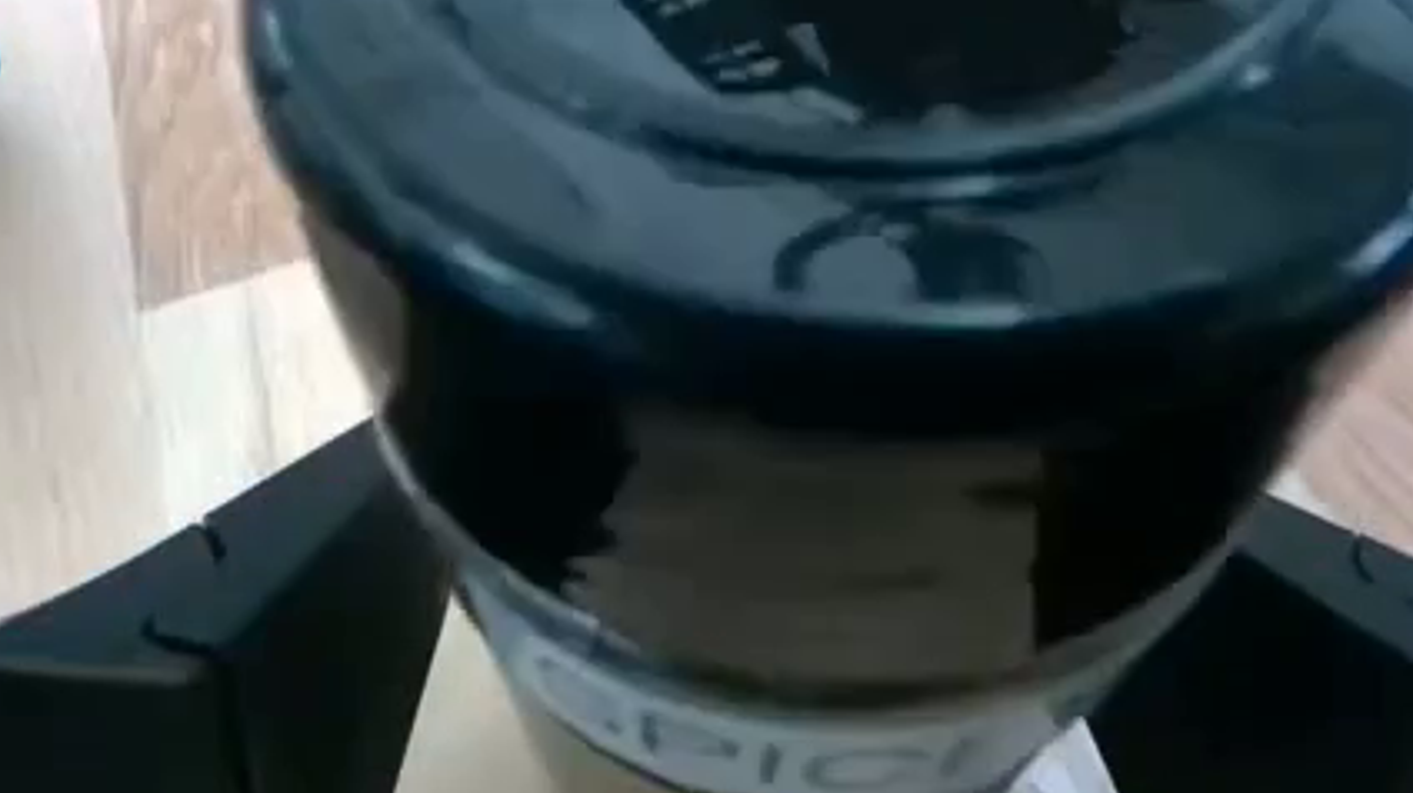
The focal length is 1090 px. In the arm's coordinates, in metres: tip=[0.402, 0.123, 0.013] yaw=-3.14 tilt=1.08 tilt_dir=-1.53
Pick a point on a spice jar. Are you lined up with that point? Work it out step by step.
Spice jar: at (891, 251)
Spot straight below the gripper: (746, 436)
Gap right in the picture: about 0.004 m
Gap up in the picture: about -0.028 m (measured parallel to the ground, though from here the point appears above the landing spot)
Picture right, in the arm's axes = (cos(yaw), sin(yaw)) = (cos(-3.14), sin(-3.14)) = (-1.000, -0.002)
Picture up, in the arm's axes = (-sin(yaw), cos(yaw)) = (0.002, -1.000)
Move = gap right * picture right + gap up * picture up = 0.004 * (-1.000, -0.002) + (-0.028) * (0.002, -1.000) = (-0.004, 0.028) m
Goal = tip + move = (0.402, 0.123) + (-0.004, 0.028) = (0.398, 0.151) m
Distance to move = sqrt((-0.004)^2 + 0.028^2) = 0.028 m
Lined up (within 0.02 m)? 0.028 >= 0.02, so no
